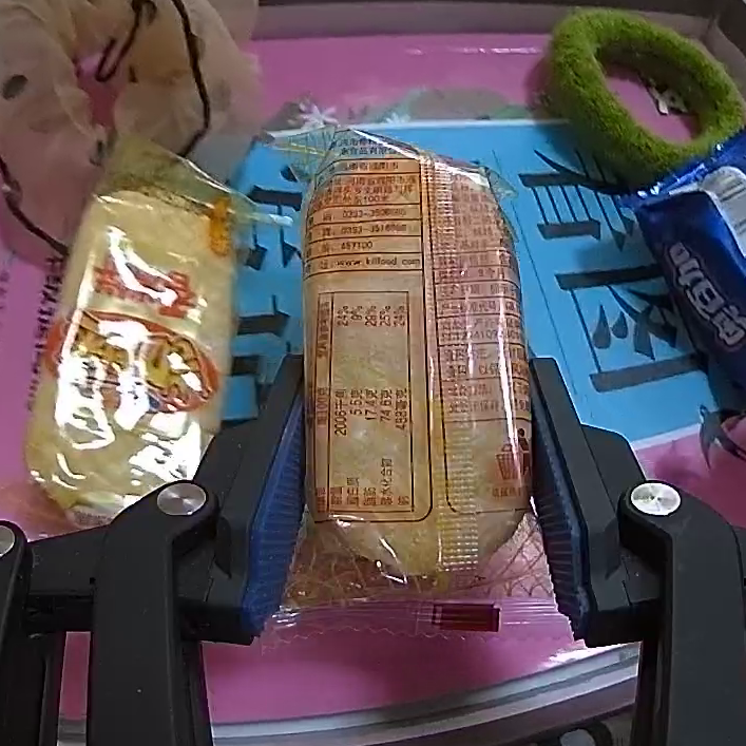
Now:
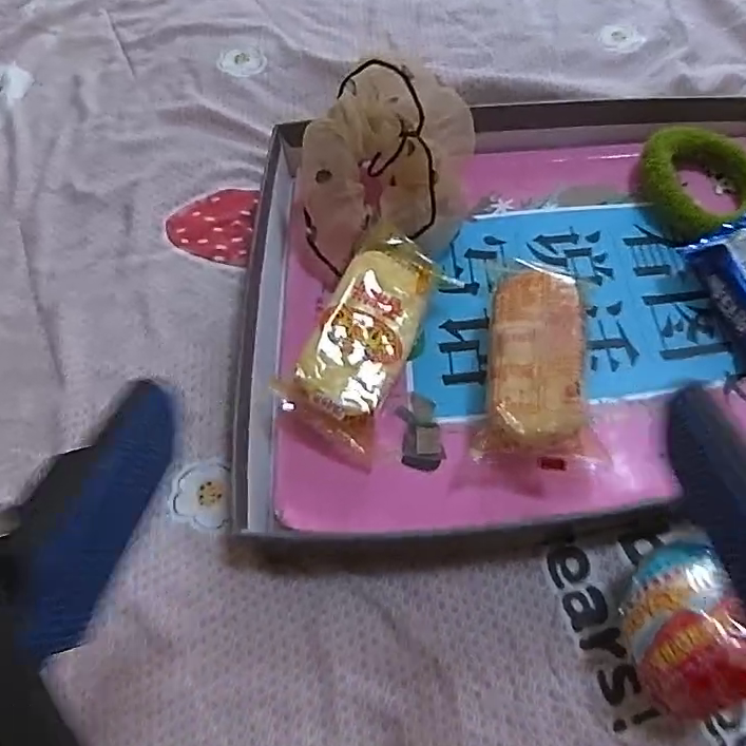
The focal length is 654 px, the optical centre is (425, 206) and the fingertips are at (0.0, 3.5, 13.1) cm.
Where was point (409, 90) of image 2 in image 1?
out of view
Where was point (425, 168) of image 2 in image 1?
[181, 38]
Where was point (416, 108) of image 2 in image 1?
out of view
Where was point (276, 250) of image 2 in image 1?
out of view
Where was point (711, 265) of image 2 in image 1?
[677, 226]
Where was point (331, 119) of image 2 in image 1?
out of view
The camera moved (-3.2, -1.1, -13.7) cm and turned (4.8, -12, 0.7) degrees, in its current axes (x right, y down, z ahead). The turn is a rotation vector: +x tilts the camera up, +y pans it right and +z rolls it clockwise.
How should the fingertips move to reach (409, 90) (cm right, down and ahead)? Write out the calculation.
Same point in image 1: out of view, so can't triangulate
Depth by eye ≈ 31.8 cm
Right of the camera = (x - centre x) × depth / focal length = (409 - 425) × 31.8 / 654 = -0.8 cm
Down from the camera = (y - centre y) × depth / focal length = (90 - 206) × 31.8 / 654 = -5.6 cm
From the fingertips = (right, down, depth) - fingertips = (-0.8, -5.6, 31.8) - (0.0, 3.5, 13.1) = (-0.8, -9.1, 18.7) cm
Between the fingers? no
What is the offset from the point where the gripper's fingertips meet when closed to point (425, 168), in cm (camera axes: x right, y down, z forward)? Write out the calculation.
Same point in image 1: (181, 38)
Lens distortion: too large to triangulate
Depth by eye ≈ 31.5 cm
Right of the camera = (x - centre x) × depth / focal length = (425 - 425) × 31.5 / 654 = 0.0 cm
Down from the camera = (y - centre y) × depth / focal length = (168 - 206) × 31.5 / 654 = -1.8 cm
From the fingertips = (right, down, depth) - fingertips = (0.0, -1.8, 31.5) - (0.0, 3.5, 13.1) = (0.0, -5.3, 18.4) cm
Between the fingers? no
